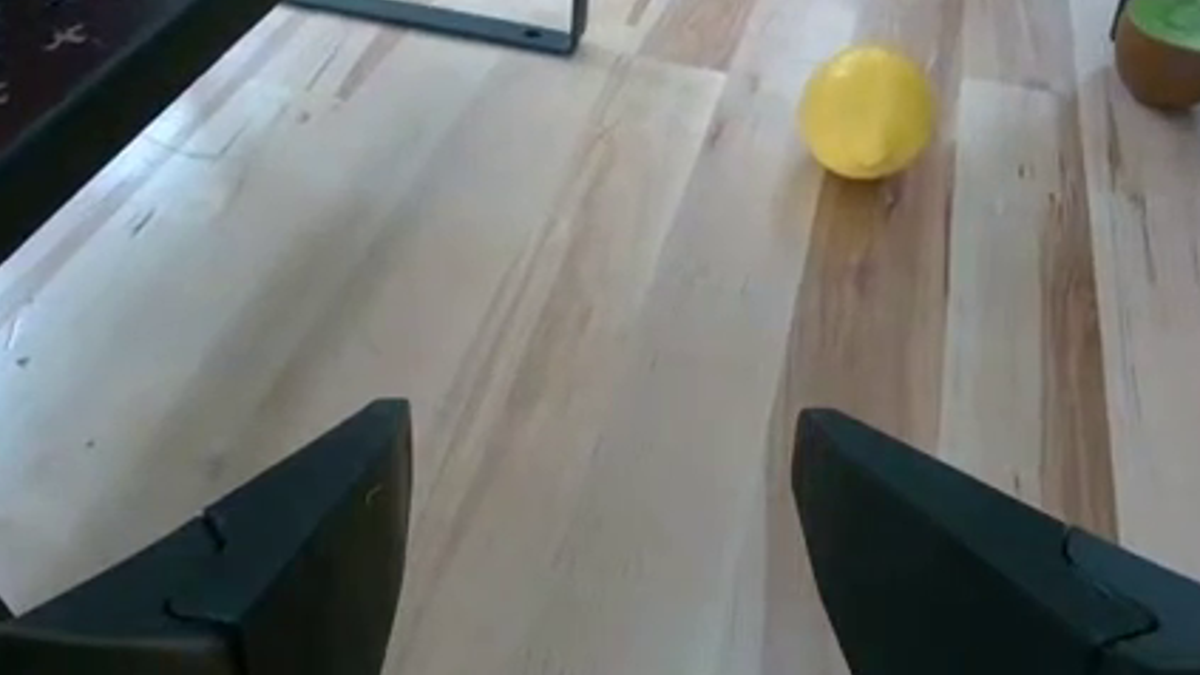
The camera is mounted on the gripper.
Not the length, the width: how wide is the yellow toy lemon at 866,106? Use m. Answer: Around 0.044 metres, I'd say.
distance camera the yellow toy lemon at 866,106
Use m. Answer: It's about 0.299 metres away.
